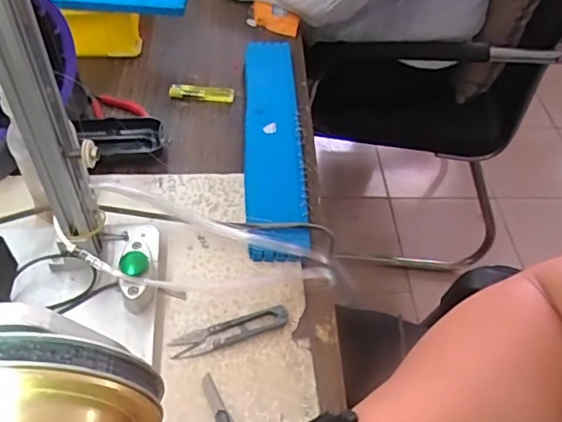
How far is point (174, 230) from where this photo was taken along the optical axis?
52.4cm

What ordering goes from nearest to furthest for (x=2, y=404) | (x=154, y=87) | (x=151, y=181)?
(x=2, y=404) → (x=151, y=181) → (x=154, y=87)

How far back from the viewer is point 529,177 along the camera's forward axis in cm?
151.1

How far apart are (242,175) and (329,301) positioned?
0.170 m

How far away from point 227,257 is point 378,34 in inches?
20.30

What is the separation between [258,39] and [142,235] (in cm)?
34.5

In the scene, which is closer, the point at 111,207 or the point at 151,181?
the point at 111,207

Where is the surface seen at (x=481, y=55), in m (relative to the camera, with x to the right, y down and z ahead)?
(0.330, -0.255, 0.883)

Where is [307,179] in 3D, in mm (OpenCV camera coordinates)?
(29, -33, 572)

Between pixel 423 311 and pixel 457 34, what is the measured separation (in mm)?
657

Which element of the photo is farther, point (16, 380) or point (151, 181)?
point (151, 181)

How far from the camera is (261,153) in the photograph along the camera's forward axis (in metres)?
0.592

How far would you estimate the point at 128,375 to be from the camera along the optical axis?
25.3cm

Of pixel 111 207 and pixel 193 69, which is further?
pixel 193 69

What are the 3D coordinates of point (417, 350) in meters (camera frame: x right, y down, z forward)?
(0.087, 0.089, 0.343)

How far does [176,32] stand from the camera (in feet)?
2.355

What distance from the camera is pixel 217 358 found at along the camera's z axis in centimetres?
44.9

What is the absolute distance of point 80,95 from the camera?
610mm

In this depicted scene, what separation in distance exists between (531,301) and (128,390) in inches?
10.01

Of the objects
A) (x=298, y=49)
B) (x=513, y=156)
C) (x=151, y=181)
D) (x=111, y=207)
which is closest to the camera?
(x=111, y=207)

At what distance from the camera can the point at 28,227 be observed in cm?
49.9

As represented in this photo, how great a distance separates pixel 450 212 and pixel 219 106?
3.208 ft

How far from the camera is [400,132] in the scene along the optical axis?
101.1cm
